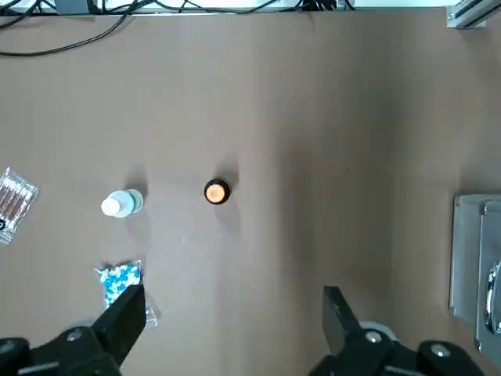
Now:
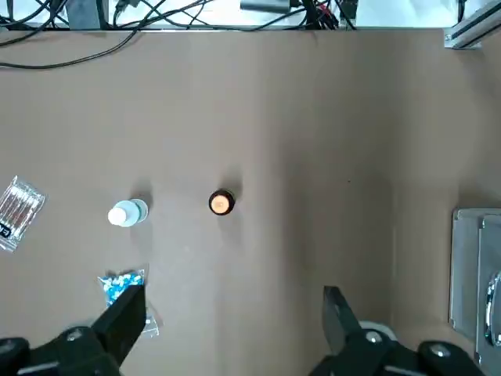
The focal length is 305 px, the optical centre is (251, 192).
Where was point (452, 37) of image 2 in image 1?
[456, 16]
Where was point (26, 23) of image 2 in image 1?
[11, 8]
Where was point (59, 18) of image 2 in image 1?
[45, 2]
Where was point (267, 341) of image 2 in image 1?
[266, 331]
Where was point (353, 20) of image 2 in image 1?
[352, 1]
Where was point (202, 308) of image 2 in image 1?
[200, 298]
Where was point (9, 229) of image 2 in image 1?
[3, 221]
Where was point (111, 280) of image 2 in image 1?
[108, 271]
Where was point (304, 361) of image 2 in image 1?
[304, 350]
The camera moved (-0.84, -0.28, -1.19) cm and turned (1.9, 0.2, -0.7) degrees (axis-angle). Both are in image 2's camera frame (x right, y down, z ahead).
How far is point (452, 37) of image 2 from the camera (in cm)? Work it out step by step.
In image 1: (456, 16)
Lens distortion: small
Corrected for the turn = (456, 16) rotated by (-1.9, -0.2, 0.7) degrees = (453, 32)
Shift in y = 32 − 37 = -5 px, too small to triangulate
Depth ≈ 59.5 cm
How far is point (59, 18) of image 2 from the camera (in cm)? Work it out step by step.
In image 1: (45, 2)
Lens distortion: small
Corrected for the turn = (45, 2) rotated by (-1.9, -0.2, 0.7) degrees = (50, 13)
Shift in x = 50 − 59 = -9 px, too small to triangulate
Depth ≈ 58.5 cm
